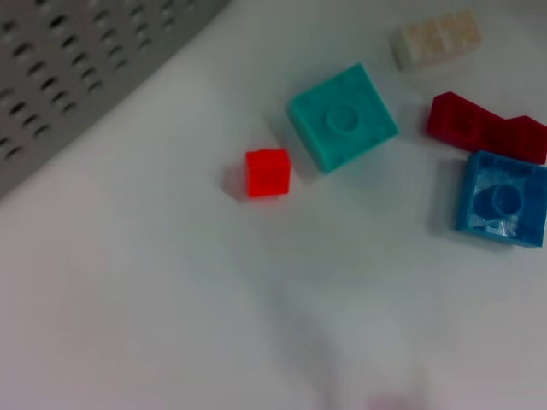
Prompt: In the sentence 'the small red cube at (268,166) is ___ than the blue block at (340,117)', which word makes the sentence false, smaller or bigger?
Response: bigger

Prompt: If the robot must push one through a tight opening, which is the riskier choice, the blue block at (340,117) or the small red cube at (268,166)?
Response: the blue block

